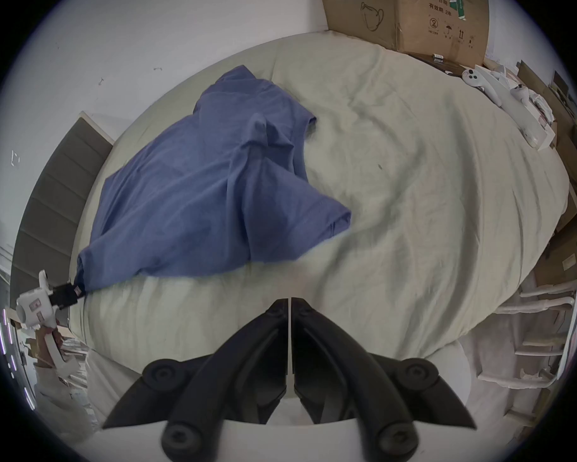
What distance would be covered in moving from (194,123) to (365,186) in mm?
337

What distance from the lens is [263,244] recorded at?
16.0cm

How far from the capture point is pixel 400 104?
0.19 meters

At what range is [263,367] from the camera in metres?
0.06

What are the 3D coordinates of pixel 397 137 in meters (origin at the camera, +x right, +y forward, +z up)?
(0.131, 0.169, 0.110)

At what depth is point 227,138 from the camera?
22.2cm

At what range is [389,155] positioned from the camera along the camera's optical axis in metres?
0.16

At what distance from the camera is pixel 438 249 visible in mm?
120

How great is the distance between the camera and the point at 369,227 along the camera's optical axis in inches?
5.65

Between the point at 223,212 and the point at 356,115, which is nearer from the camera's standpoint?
the point at 223,212

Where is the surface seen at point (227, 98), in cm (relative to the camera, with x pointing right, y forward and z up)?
(-11.2, 25.7, 24.2)

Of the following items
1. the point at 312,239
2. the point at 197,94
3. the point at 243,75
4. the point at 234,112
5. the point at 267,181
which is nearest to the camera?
the point at 312,239

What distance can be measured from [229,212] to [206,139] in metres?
0.16

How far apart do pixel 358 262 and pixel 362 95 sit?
254mm

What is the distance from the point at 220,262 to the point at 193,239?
0.04 meters

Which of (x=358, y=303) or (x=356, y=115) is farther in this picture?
(x=356, y=115)

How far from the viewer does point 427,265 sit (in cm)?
11.9

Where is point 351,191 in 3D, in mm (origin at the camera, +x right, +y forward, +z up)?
(59, 160, 37)

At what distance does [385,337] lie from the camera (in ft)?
0.36

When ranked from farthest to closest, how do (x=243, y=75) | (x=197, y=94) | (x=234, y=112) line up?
(x=197, y=94)
(x=243, y=75)
(x=234, y=112)

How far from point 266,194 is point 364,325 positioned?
5.60 inches

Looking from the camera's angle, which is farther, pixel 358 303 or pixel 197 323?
pixel 197 323

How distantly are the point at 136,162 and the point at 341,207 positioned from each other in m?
0.47
